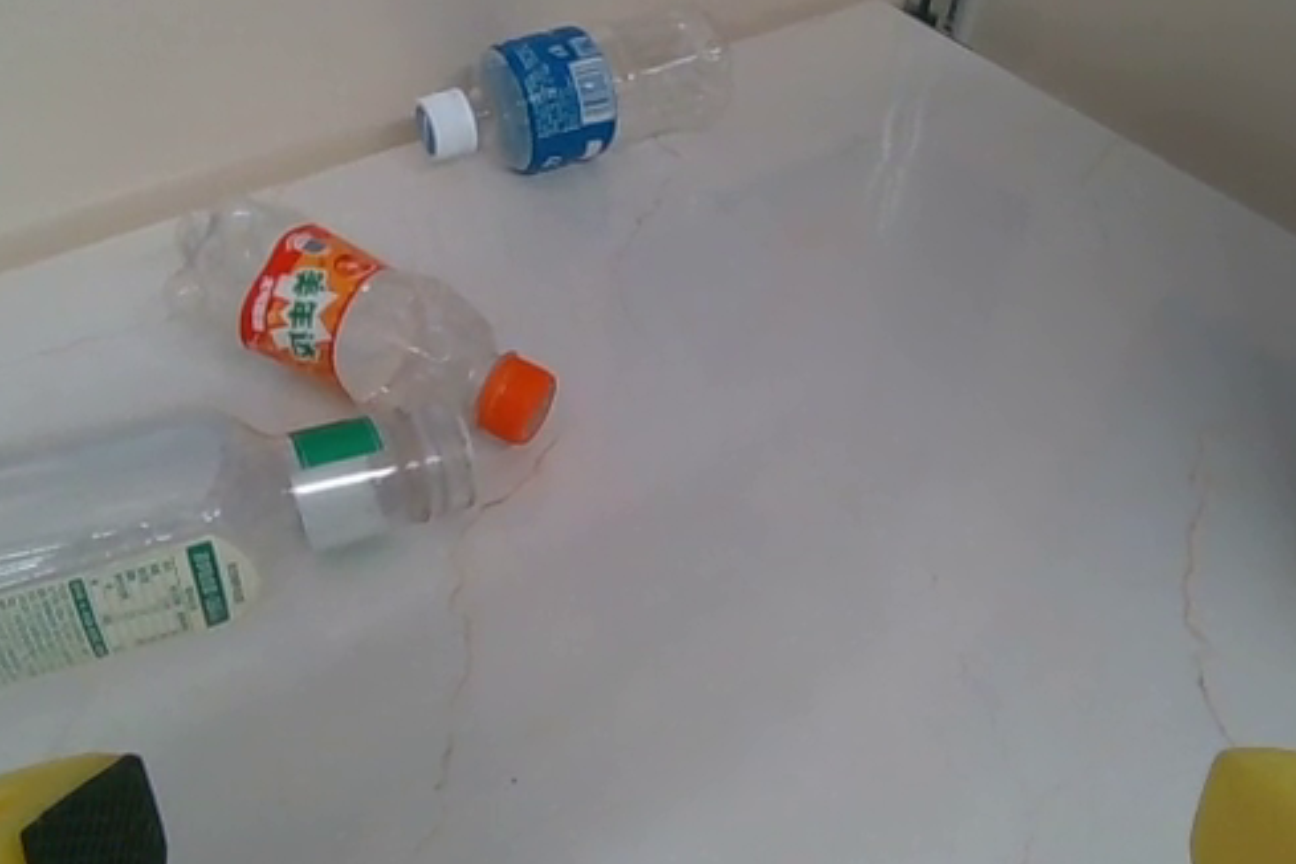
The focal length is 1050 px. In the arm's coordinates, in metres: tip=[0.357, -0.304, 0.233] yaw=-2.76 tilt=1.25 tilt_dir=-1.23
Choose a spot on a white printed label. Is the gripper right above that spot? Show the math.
White printed label: at (38, 629)
Going straight down, the gripper lands: below the picture
Offset right in the picture ≈ -0.162 m
Offset up in the picture ≈ 0.124 m
Picture right, in the arm's axes = (cos(yaw), sin(yaw)) = (cos(-2.76), sin(-2.76)) = (-0.928, -0.372)
Picture up, in the arm's axes = (-sin(yaw), cos(yaw)) = (0.372, -0.928)
Move = offset right × picture right + offset up × picture up = -0.162 × (-0.928, -0.372) + 0.124 × (0.372, -0.928) = (0.196, -0.055) m
New position = tip + move = (0.357, -0.304) + (0.196, -0.055) = (0.553, -0.359) m
Length of the move = √(0.196² + (-0.055)²) = 0.204 m
Lined up (within 0.02 m)? 0.204 ≥ 0.02, so no
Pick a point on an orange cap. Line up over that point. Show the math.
Orange cap: at (515, 398)
Going straight down, the gripper lands: below the picture
Offset right in the picture ≈ -0.038 m
Offset up in the picture ≈ 0.232 m
Picture right, in the arm's axes = (cos(yaw), sin(yaw)) = (cos(-2.76), sin(-2.76)) = (-0.928, -0.372)
Picture up, in the arm's axes = (-sin(yaw), cos(yaw)) = (0.372, -0.928)
Move = offset right × picture right + offset up × picture up = -0.038 × (-0.928, -0.372) + 0.232 × (0.372, -0.928) = (0.122, -0.201) m
New position = tip + move = (0.357, -0.304) + (0.122, -0.201) = (0.479, -0.505) m
Length of the move = √(0.122² + (-0.201)²) = 0.235 m
Lined up already (within 0.02 m)? 0.235 ≥ 0.02, so no
